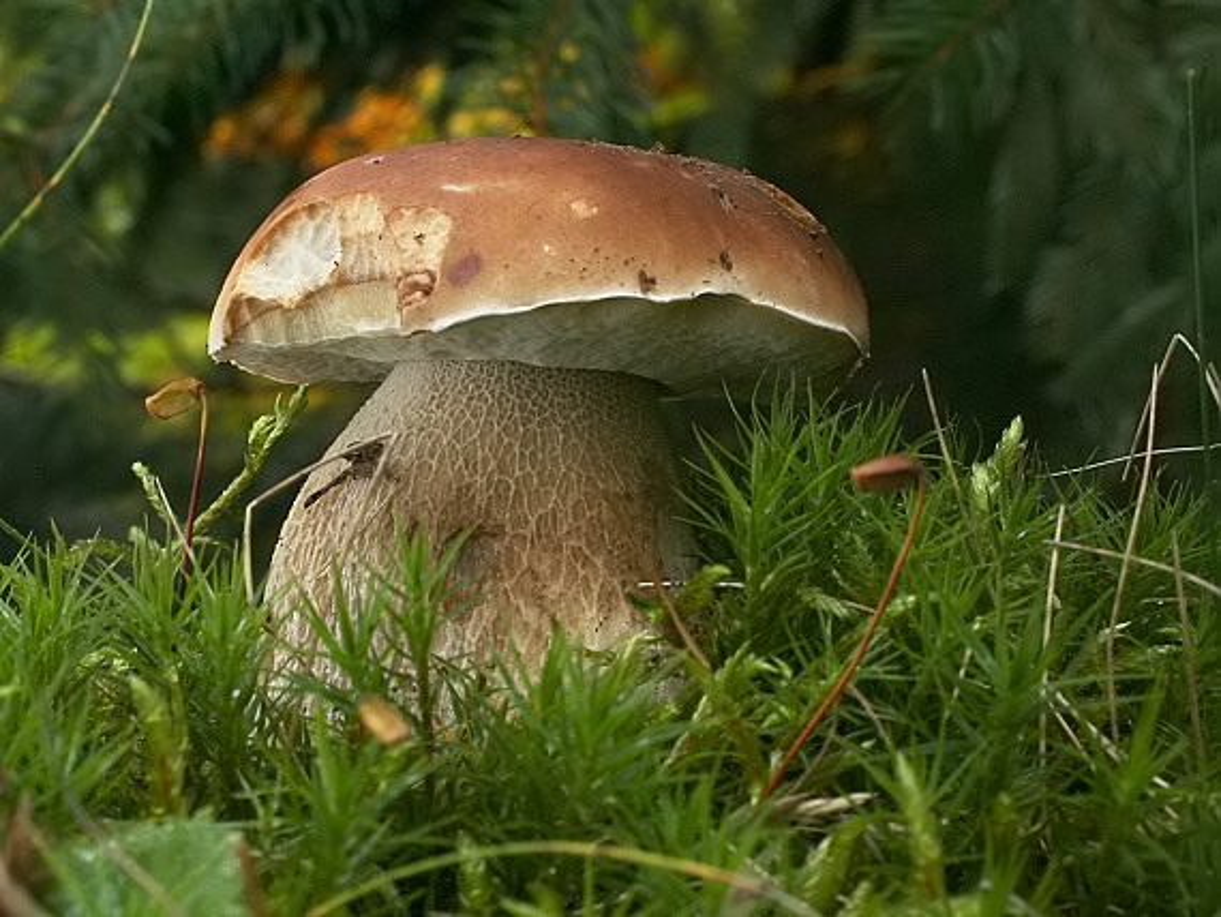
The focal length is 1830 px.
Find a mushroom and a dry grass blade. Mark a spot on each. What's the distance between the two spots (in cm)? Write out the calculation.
Mushroom: pixel (523, 363), depth ≈ 30.8 cm
Dry grass blade: pixel (1129, 549), depth ≈ 24.4 cm
Gap across the image ≈ 8.8 cm
Depth gap = 30.8 - 24.4 = 6.4 cm
Total distance = sqrt(gap across the image^2 + depth gap^2) = sqrt(8.8^2 + 6.4^2) = 10.9 cm
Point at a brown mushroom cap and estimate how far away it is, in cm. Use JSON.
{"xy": [543, 268], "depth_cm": 26.3}
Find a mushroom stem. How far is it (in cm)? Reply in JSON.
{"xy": [500, 489], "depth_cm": 29.6}
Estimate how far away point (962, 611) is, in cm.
23.9
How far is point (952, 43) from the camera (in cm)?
33.1
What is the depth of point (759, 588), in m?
0.258
